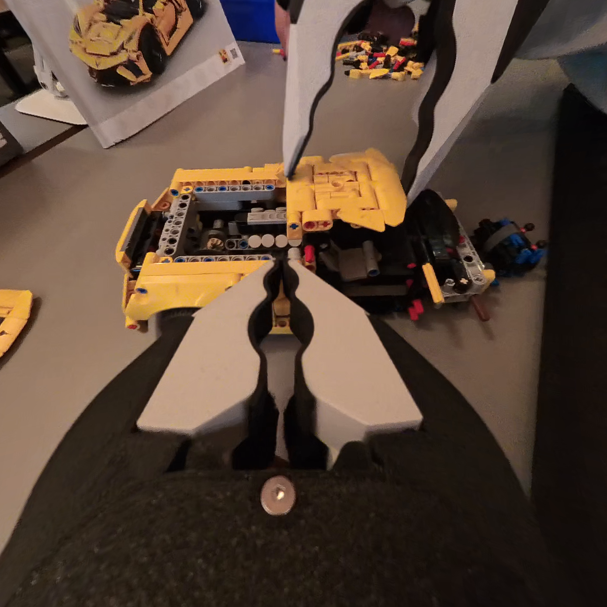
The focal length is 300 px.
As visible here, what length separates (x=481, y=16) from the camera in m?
0.12

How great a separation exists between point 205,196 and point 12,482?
0.19 m

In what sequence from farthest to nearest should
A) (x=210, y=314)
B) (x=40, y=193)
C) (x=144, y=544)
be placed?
(x=40, y=193), (x=210, y=314), (x=144, y=544)

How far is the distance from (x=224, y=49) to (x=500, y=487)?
553mm

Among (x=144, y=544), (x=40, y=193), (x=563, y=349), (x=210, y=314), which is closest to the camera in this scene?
(x=144, y=544)

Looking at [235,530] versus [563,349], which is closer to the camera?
[235,530]

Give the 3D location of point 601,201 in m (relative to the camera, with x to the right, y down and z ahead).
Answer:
(0.208, -0.073, 0.221)

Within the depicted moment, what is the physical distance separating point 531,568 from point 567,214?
0.846 feet

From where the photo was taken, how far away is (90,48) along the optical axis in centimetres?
26.9

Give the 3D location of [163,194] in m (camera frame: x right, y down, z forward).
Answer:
(-0.102, -0.079, 0.203)

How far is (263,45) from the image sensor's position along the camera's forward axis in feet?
1.56

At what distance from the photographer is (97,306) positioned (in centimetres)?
20.3

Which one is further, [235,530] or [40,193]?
[40,193]

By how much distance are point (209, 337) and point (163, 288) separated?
3.07 inches

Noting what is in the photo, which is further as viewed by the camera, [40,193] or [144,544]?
[40,193]

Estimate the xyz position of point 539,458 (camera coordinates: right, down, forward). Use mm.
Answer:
(108, 71, 149)

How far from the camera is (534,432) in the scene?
0.16m

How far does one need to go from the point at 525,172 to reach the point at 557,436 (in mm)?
231

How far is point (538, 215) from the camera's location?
0.798 feet

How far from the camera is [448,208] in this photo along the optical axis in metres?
0.19

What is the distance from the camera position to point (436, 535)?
4.9 cm

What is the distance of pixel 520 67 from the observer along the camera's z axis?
39.0 cm

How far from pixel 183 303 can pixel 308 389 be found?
0.335 feet
